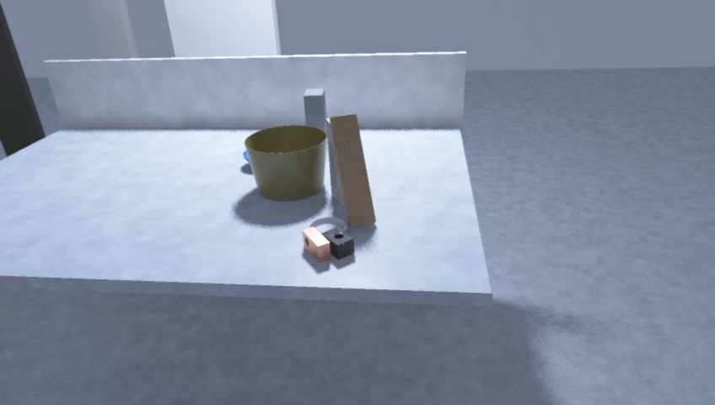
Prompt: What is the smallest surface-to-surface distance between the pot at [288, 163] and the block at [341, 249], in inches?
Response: 8.8

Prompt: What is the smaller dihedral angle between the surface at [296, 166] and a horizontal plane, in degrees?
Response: 83

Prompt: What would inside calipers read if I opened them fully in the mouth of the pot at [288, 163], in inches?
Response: 8.2

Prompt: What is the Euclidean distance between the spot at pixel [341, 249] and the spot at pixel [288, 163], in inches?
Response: 11.9

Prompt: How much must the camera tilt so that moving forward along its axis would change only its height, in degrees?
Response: 63

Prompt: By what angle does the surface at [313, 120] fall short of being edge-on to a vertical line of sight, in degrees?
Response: 0

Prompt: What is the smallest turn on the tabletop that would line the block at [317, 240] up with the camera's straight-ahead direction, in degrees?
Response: 29

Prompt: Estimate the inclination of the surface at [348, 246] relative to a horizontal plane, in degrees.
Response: 89

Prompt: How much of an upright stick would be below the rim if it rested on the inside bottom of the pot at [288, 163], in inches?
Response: 5.1

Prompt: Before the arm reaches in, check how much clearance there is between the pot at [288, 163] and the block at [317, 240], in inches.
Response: 8.3

